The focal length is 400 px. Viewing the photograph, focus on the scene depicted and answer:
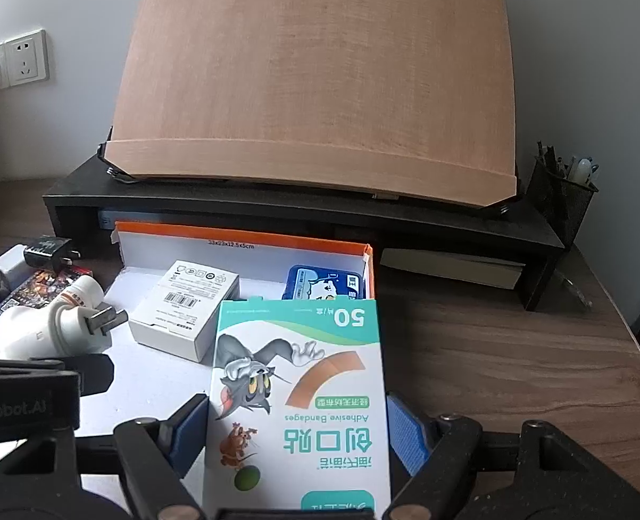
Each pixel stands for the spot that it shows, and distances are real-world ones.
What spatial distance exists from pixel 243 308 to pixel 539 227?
1.007 feet

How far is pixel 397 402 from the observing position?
12.2 cm

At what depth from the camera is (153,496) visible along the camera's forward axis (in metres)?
0.055

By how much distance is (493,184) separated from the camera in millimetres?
329

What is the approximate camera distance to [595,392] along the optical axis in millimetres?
277

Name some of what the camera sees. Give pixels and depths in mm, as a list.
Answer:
- bandage box (297,401): 131 mm

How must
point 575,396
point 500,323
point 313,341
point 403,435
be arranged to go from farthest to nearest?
point 500,323, point 575,396, point 313,341, point 403,435

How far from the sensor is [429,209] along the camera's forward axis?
13.09 inches

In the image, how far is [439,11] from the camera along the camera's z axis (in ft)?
1.115

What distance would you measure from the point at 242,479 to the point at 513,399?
9.44 inches

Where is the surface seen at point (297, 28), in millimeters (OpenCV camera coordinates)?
(-18, -228, 342)

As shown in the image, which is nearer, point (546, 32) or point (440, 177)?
point (440, 177)

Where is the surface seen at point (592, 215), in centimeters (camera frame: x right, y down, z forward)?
(43.6, -8.4, 52.6)

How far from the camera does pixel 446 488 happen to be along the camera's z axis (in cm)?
6.1

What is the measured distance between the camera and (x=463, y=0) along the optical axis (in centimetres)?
33.9

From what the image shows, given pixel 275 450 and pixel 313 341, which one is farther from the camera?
pixel 313 341

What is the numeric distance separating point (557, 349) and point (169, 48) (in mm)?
477

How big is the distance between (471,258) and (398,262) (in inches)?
2.80
